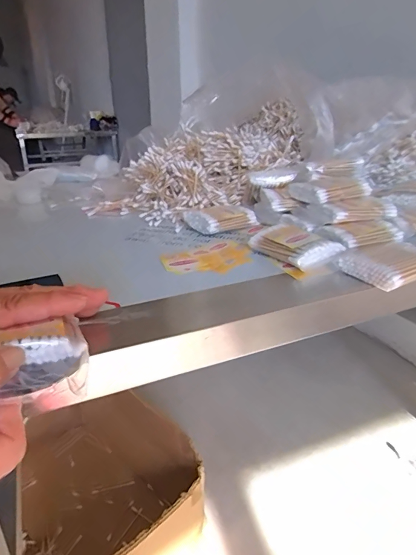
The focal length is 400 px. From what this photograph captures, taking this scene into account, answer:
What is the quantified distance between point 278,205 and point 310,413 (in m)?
0.54

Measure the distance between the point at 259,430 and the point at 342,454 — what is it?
160 millimetres

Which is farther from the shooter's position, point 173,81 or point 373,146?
point 173,81

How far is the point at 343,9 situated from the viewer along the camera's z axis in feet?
1.93

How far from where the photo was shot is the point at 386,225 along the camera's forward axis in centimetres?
41.6

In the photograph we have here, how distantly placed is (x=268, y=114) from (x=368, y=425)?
0.69 meters

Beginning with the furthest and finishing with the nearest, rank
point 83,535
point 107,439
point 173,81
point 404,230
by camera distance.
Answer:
point 173,81 → point 107,439 → point 83,535 → point 404,230

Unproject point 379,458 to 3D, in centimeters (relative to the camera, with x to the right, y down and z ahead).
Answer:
(31.9, 33.7, 73.6)

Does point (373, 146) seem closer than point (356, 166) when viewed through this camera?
No

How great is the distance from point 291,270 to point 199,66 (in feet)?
4.64

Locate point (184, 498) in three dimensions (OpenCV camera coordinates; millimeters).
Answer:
(-30, 288, 515)

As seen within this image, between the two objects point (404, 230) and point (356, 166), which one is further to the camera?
point (356, 166)

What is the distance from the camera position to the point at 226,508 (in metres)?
0.64

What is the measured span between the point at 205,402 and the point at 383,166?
55.2 cm

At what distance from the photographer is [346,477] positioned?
710 millimetres

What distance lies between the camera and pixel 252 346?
0.29 metres

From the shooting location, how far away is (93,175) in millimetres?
801

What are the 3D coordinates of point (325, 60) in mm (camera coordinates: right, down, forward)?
(216, -399, 726)

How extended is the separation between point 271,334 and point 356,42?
1.724 ft

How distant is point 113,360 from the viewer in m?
0.25

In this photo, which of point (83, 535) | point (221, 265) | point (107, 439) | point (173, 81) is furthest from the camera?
point (173, 81)

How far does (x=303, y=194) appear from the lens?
0.45 metres

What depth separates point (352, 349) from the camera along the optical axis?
3.343ft
